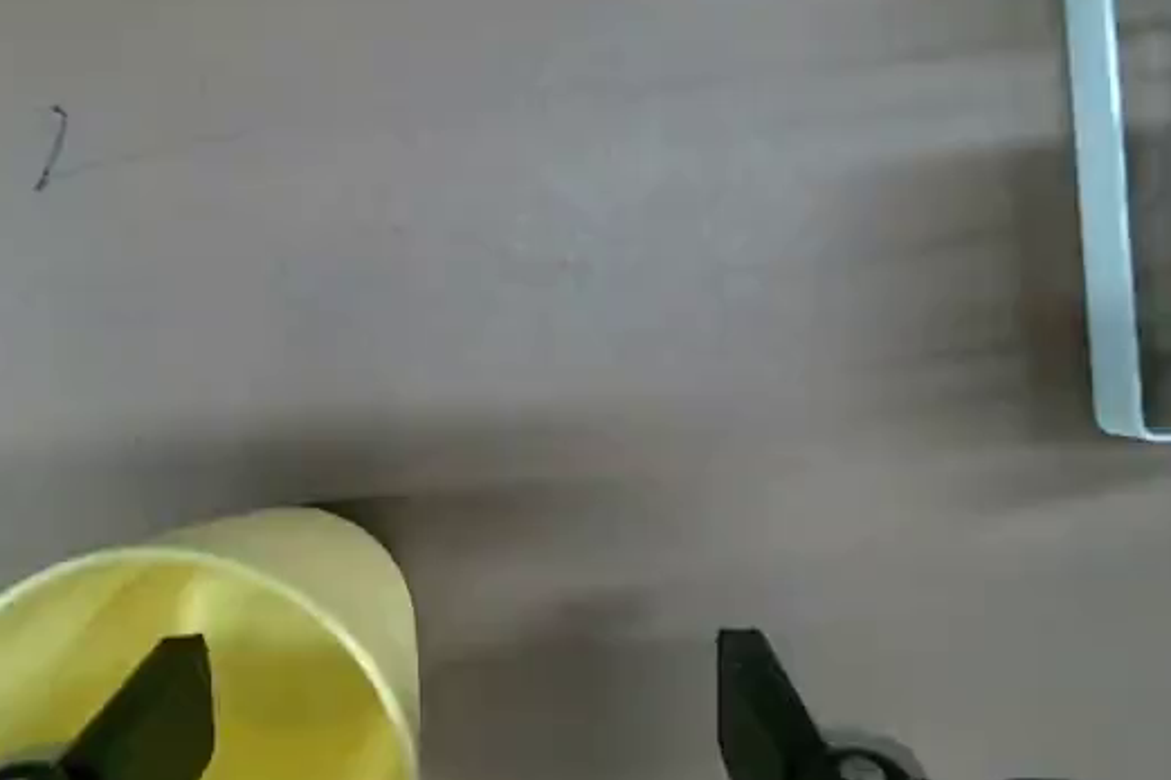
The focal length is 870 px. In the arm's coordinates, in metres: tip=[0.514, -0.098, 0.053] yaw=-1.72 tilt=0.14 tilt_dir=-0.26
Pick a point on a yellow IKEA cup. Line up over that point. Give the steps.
Yellow IKEA cup: pixel (293, 706)
Where the gripper would land: (481, 569)
Gap right in the image: about -0.043 m
Gap up in the image: about -0.030 m
Image right, in the arm's axes = (cos(yaw), sin(yaw)) = (cos(-1.72), sin(-1.72)) = (-0.149, -0.989)
Image up, in the arm's axes = (-sin(yaw), cos(yaw)) = (0.989, -0.149)
Move = gap right * image right + gap up * image up = -0.043 * (-0.149, -0.989) + (-0.030) * (0.989, -0.149) = (-0.023, 0.047) m
Goal = tip + move = (0.514, -0.098) + (-0.023, 0.047) = (0.491, -0.051) m
Length of the move = sqrt((-0.023)^2 + 0.047^2) = 0.052 m
Lined up already (within 0.02 m)? 0.052 >= 0.02, so no
